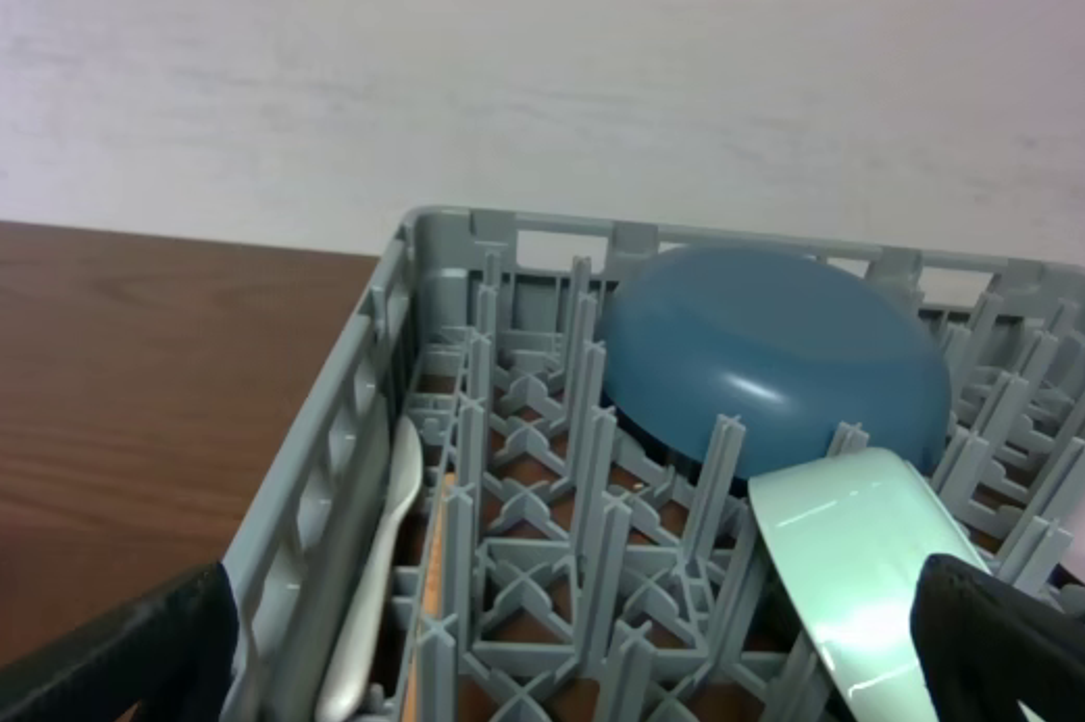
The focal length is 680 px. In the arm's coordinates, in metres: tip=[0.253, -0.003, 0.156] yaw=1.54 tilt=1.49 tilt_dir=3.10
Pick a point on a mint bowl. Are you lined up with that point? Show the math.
Mint bowl: at (856, 560)
Where the gripper would land, going straight down: below the picture
Gap right in the picture ≈ 0.088 m
Gap up in the picture ≈ 0.077 m
Picture right, in the arm's axes = (cos(yaw), sin(yaw)) = (cos(1.54), sin(1.54)) = (0.031, 1.000)
Picture up, in the arm's axes = (-sin(yaw), cos(yaw)) = (-1.000, 0.031)
Move = gap right · picture right + gap up · picture up = 0.088 · (0.031, 1.000) + 0.077 · (-1.000, 0.031) = (-0.074, 0.090) m
Goal = tip + move = (0.253, -0.003) + (-0.074, 0.090) = (0.179, 0.087) m
Distance to move = √((-0.074)² + 0.090²) = 0.117 m
Lined up (within 0.02 m)? 0.117 ≥ 0.02, so no
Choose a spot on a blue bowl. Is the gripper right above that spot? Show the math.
Blue bowl: at (773, 373)
Where the gripper would land, going straight down: below the picture
Gap right in the picture ≈ 0.103 m
Gap up in the picture ≈ 0.212 m
Picture right, in the arm's axes = (cos(yaw), sin(yaw)) = (cos(1.54), sin(1.54)) = (0.031, 1.000)
Picture up, in the arm's axes = (-sin(yaw), cos(yaw)) = (-1.000, 0.031)
Move = gap right · picture right + gap up · picture up = 0.103 · (0.031, 1.000) + 0.212 · (-1.000, 0.031) = (-0.209, 0.110) m
Goal = tip + move = (0.253, -0.003) + (-0.209, 0.110) = (0.044, 0.107) m
Distance to move = √((-0.209)² + 0.110²) = 0.236 m
Lined up (within 0.02 m)? 0.236 ≥ 0.02, so no
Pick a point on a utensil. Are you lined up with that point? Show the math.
Utensil: at (371, 581)
Where the gripper would land, going straight down: below the picture
Gap right in the picture ≈ -0.068 m
Gap up in the picture ≈ 0.127 m
Picture right, in the arm's axes = (cos(yaw), sin(yaw)) = (cos(1.54), sin(1.54)) = (0.031, 1.000)
Picture up, in the arm's axes = (-sin(yaw), cos(yaw)) = (-1.000, 0.031)
Move = gap right · picture right + gap up · picture up = -0.068 · (0.031, 1.000) + 0.127 · (-1.000, 0.031) = (-0.129, -0.064) m
Goal = tip + move = (0.253, -0.003) + (-0.129, -0.064) = (0.124, -0.067) m
Distance to move = √((-0.129)² + (-0.064)²) = 0.144 m
Lined up (within 0.02 m)? 0.144 ≥ 0.02, so no
